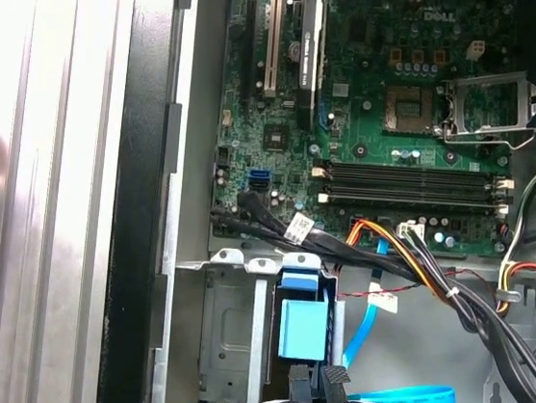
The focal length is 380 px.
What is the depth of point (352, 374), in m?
0.325
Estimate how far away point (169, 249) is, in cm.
16.7
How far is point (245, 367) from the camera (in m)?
0.324
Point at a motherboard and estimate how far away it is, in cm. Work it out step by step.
Position in the image: (384, 111)
Opposite edges: (222, 103), (527, 132)
Apparent span = sqrt((527 - 222)**2 + (132 - 103)**2) = 306 px
Actual span ~ 24.4 cm
Depth = focal length * actual span / apparent span = 380 * 24.4 / 306 = 30.3 cm
